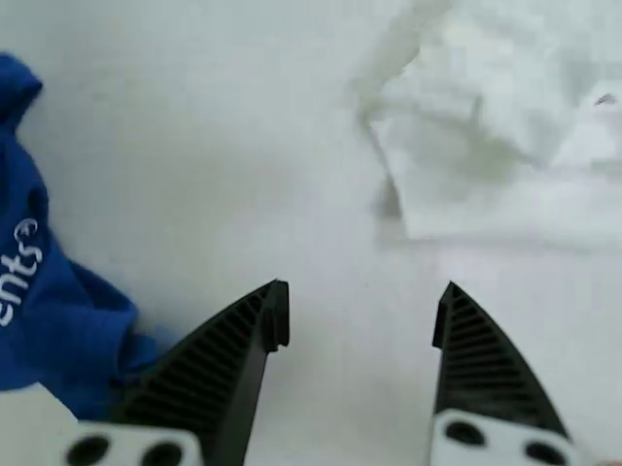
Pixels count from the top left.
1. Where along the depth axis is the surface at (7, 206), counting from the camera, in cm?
20.7
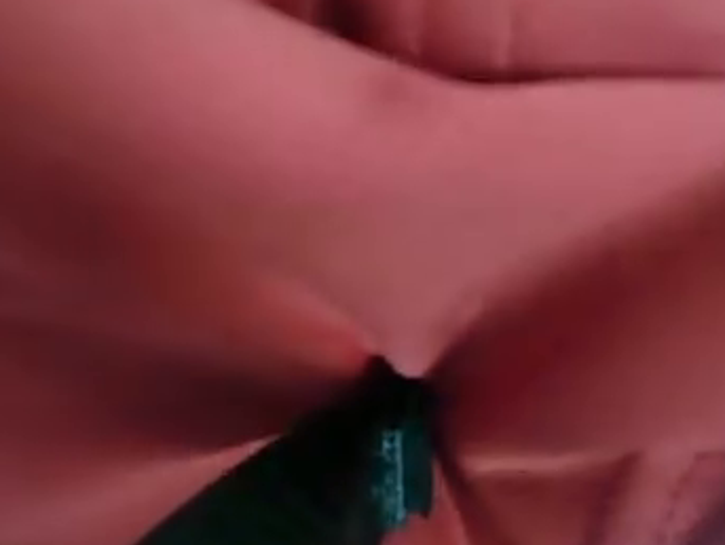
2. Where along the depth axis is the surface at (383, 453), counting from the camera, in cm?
11.5
